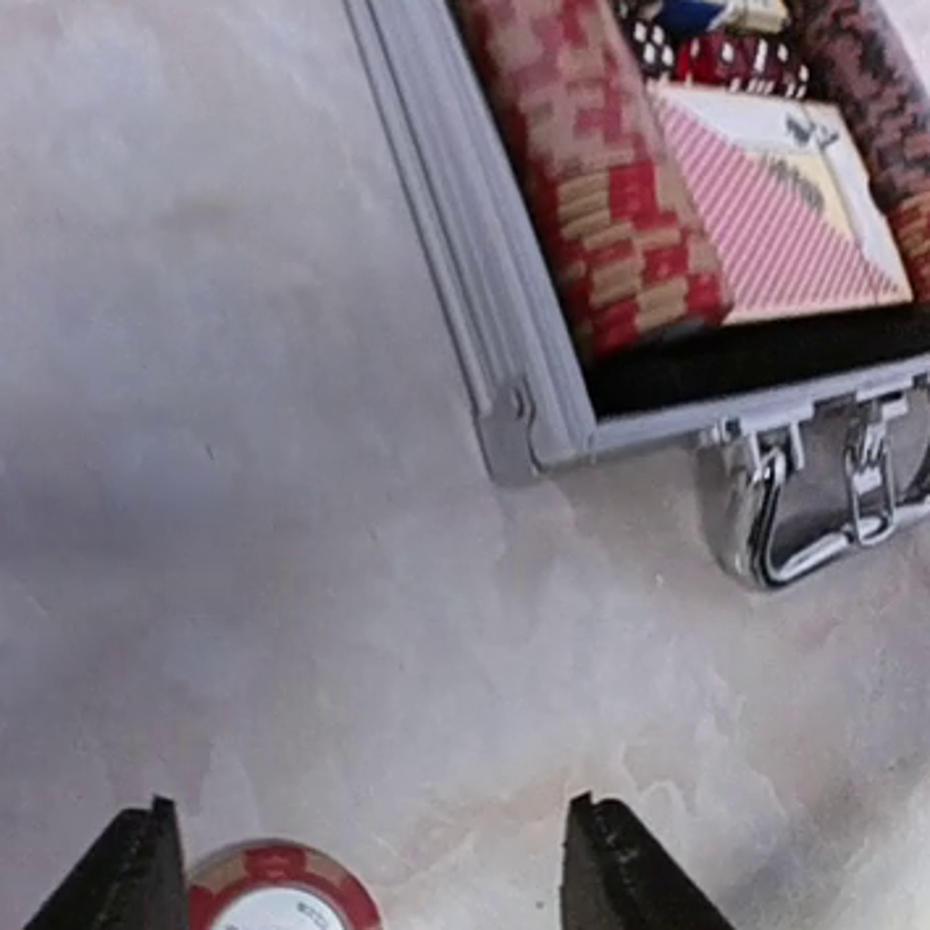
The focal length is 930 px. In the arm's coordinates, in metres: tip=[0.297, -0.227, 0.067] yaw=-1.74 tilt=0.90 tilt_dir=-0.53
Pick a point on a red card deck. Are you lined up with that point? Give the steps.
Red card deck: pixel (781, 214)
Where the gripper would land, going straight down: (224, 806)
Gap right in the picture ≈ 0.131 m
Gap up in the picture ≈ 0.131 m
Picture right, in the arm's axes = (cos(yaw), sin(yaw)) = (cos(-1.74), sin(-1.74)) = (-0.168, -0.986)
Picture up, in the arm's axes = (-sin(yaw), cos(yaw)) = (0.986, -0.168)
Move = gap right × picture right + gap up × picture up = 0.131 × (-0.168, -0.986) + 0.131 × (0.986, -0.168) = (0.107, -0.151) m
Target = tip + move = (0.297, -0.227) + (0.107, -0.151) = (0.404, -0.378) m
Length of the move = √(0.107² + (-0.151)²) = 0.185 m
Lined up (within 0.02 m)? 0.185 ≥ 0.02, so no
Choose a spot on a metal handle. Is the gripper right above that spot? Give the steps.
Metal handle: pixel (744, 508)
Where the gripper would land, going straight down: (224, 806)
Gap right in the picture ≈ 0.108 m
Gap up in the picture ≈ 0.055 m
Picture right, in the arm's axes = (cos(yaw), sin(yaw)) = (cos(-1.74), sin(-1.74)) = (-0.168, -0.986)
Picture up, in the arm's axes = (-sin(yaw), cos(yaw)) = (0.986, -0.168)
Move = gap right × picture right + gap up × picture up = 0.108 × (-0.168, -0.986) + 0.055 × (0.986, -0.168) = (0.036, -0.116) m
Target = tip + move = (0.297, -0.227) + (0.036, -0.116) = (0.333, -0.343) m
Length of the move = √(0.036² + (-0.116)²) = 0.121 m
Lined up (within 0.02 m)? 0.121 ≥ 0.02, so no
